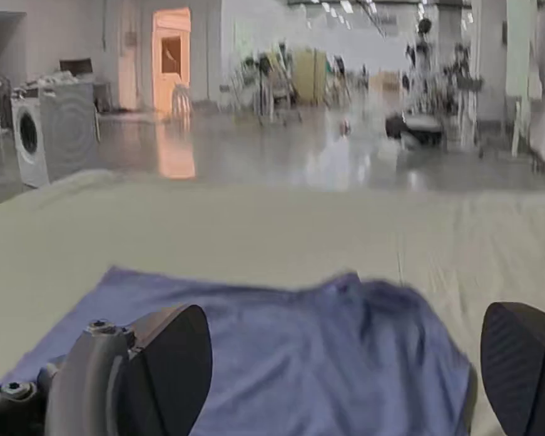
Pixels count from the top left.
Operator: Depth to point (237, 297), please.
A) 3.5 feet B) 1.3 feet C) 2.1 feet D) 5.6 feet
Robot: C
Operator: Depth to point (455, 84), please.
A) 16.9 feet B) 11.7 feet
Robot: B
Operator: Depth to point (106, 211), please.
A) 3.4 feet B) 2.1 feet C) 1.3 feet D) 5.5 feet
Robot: A
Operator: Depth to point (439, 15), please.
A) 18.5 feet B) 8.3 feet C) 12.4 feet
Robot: A
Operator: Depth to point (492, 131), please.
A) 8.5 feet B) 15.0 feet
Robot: B
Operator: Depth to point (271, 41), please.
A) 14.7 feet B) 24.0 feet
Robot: B
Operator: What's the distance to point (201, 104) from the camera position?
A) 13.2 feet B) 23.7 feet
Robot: B
